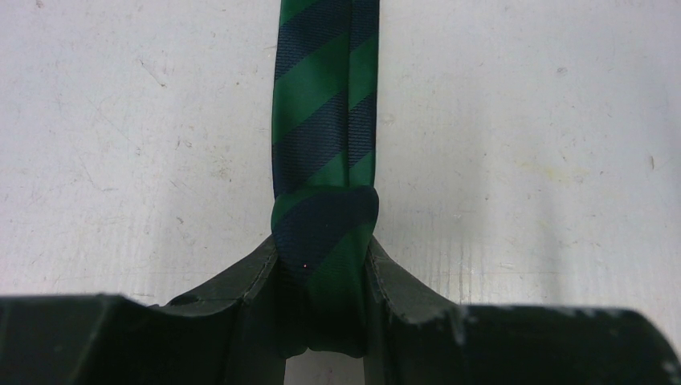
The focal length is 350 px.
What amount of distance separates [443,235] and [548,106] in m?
0.080

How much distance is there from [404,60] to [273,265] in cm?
12.3

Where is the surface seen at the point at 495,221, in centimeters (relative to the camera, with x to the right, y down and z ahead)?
(6.9, 1.1, 15.2)

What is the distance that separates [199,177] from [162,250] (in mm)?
37

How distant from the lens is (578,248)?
0.148 meters

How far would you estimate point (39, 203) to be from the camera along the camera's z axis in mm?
165

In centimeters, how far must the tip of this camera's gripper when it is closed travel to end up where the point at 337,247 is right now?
3.1

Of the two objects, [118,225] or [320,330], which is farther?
[118,225]

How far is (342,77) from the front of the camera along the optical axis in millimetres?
165

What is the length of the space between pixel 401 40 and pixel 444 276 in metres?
0.116

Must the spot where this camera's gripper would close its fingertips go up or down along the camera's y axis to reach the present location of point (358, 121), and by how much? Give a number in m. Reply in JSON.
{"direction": "up", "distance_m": 0.052}

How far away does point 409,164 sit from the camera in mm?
159

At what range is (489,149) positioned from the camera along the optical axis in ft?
0.522

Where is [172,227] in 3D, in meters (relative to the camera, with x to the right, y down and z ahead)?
(-0.076, 0.014, 0.159)

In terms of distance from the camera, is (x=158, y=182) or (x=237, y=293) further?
(x=158, y=182)

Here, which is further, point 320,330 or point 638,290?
point 638,290

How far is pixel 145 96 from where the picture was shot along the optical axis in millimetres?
174

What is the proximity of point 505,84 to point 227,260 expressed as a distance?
0.153 m

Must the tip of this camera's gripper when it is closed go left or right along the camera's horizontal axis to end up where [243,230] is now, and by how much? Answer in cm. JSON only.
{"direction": "left", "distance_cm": 3.8}

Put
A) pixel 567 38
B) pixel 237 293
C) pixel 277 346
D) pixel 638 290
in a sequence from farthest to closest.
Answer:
pixel 567 38 → pixel 638 290 → pixel 277 346 → pixel 237 293

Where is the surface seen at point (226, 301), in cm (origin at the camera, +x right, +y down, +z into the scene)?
(-2.4, 2.2, 7.3)

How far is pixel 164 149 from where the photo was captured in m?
0.167

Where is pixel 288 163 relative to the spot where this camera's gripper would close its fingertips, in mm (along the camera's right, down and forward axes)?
(-18, -32, 9)

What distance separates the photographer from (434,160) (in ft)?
0.523

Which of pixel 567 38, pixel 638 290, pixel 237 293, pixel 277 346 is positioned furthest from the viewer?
pixel 567 38

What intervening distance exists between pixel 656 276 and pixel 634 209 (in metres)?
0.029

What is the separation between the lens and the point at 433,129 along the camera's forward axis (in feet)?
0.533
